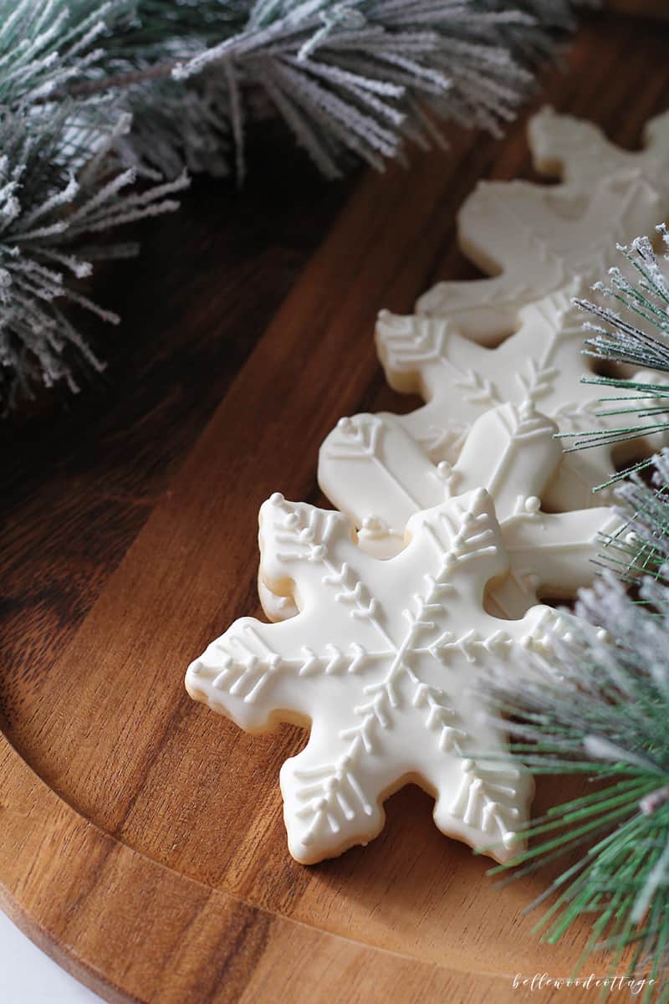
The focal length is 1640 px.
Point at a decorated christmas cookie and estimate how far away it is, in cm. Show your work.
Position in the image: (378, 673)
Opposite edges: (339, 513), (444, 832)
Size in pixels = sqrt((444 - 339)^2 + (832 - 513)^2) = 336 px
True size: about 8.0 cm
Distance from the camera = focal length * true size / size in pixels = 1640 * 8.0 / 336 = 39.0 cm
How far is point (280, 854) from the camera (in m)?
0.392
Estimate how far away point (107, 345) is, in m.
0.500
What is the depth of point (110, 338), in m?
0.502
